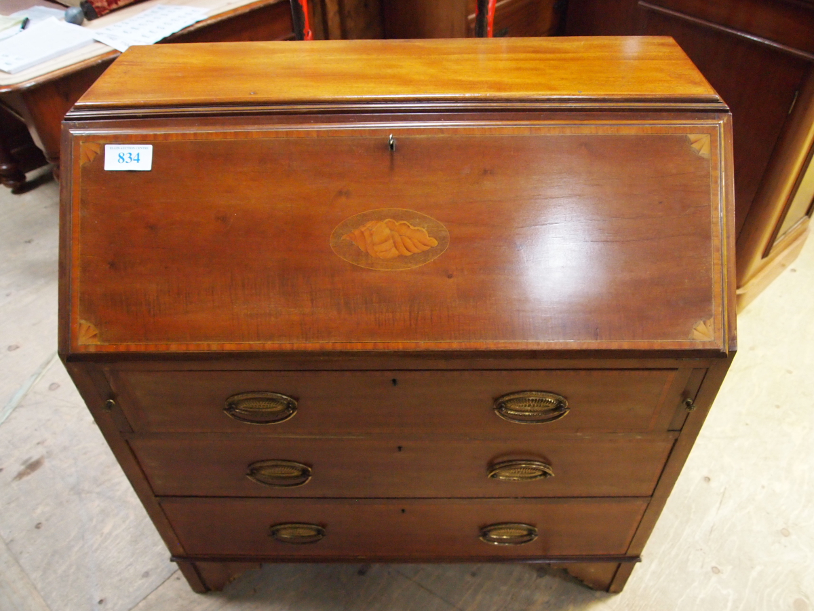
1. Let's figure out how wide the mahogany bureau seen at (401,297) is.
81.9 centimeters
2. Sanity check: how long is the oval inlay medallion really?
14.0 centimeters
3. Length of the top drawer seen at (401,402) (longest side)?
69.5 centimeters
